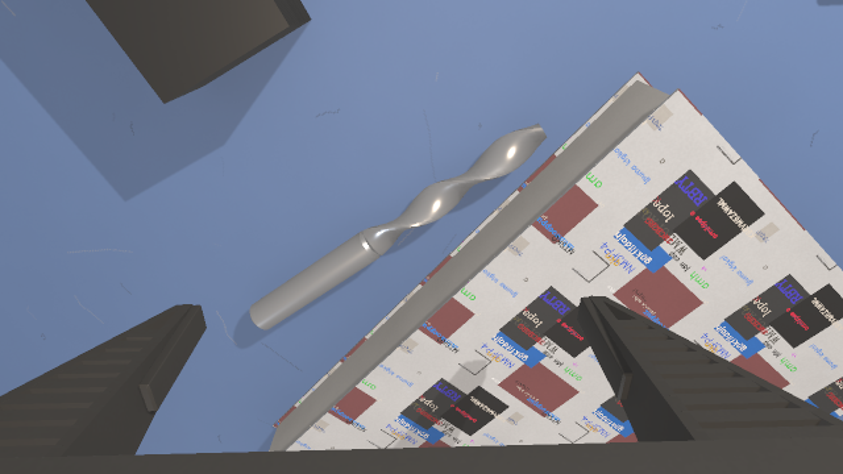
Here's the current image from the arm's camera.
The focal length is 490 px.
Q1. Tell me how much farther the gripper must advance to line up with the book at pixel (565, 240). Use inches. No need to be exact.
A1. Roughly 1 in ahead of the tips.

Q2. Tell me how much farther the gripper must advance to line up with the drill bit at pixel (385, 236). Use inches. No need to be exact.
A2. Roughly 2 in ahead of the tips.

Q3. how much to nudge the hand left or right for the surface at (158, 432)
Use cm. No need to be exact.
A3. My estimate is 12 cm to the left.

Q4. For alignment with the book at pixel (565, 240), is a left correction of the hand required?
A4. No

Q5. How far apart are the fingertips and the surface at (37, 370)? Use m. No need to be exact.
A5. My estimate: 0.19 m.

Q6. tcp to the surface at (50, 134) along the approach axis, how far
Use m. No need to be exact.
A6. Close to 0.06 m.

